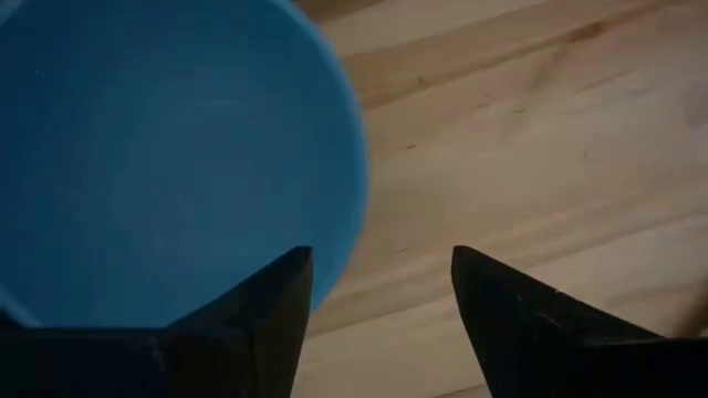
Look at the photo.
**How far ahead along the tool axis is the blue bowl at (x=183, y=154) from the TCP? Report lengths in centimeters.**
8.6 centimeters.

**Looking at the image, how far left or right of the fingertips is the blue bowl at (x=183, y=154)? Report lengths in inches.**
Left: 4.0 inches.

